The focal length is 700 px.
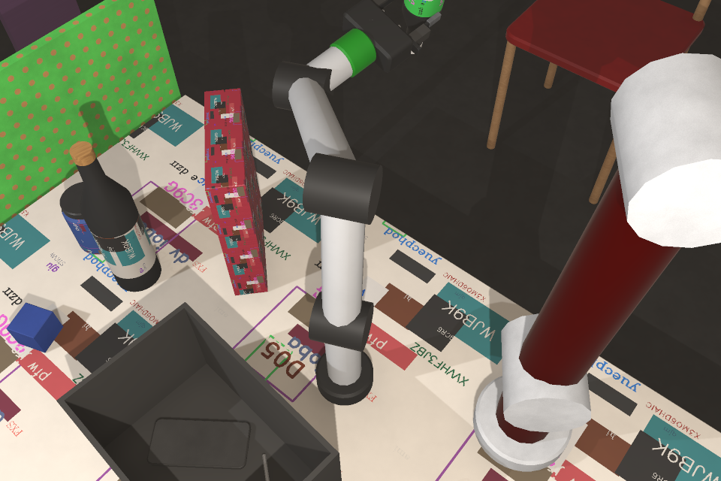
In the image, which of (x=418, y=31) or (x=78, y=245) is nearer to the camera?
(x=418, y=31)

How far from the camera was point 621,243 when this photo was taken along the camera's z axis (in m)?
0.610

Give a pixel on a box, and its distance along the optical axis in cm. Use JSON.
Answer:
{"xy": [234, 190], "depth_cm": 95.6}

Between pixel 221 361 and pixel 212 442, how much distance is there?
121 mm

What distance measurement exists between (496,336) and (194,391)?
1.558ft

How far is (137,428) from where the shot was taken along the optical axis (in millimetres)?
1028

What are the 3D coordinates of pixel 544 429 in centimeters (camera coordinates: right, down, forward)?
(23.3, 23.9, 89.0)

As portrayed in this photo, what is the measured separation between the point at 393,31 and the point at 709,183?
60.3 centimetres

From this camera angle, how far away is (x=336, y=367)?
0.990m

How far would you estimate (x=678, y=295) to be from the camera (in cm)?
200.7

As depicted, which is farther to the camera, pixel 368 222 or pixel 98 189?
pixel 98 189

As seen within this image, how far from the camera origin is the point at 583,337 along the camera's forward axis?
2.399 ft

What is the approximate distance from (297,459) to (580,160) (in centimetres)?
165.2

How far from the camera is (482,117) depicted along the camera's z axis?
8.001 ft

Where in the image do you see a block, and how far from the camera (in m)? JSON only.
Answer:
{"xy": [34, 327], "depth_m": 1.075}

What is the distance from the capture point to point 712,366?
6.154 feet

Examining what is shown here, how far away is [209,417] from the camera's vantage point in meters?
1.037

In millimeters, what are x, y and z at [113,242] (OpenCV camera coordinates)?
(-373, 3, 1058)

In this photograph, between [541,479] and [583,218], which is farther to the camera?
[583,218]
